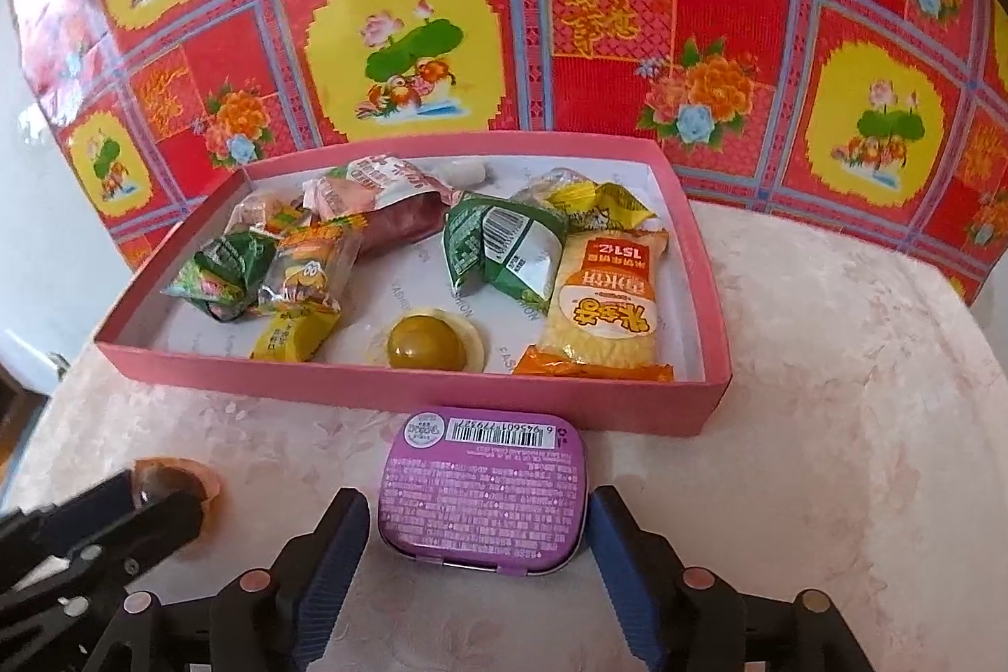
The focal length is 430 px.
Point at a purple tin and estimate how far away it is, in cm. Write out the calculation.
Location: (487, 490)
Opposite edges: (382, 480), (585, 500)
Apparent span = sqrt((585 - 382)^2 + (500 - 480)^2) = 204 px
True span ≈ 5.6 cm
Depth = focal length * true span / apparent span = 430 * 5.6 / 204 = 11.8 cm
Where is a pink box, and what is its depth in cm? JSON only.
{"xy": [654, 408], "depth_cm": 11.9}
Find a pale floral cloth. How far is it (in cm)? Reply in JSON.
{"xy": [837, 389], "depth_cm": 13.4}
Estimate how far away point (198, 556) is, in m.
0.121
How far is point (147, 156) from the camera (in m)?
0.230
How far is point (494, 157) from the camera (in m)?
0.227
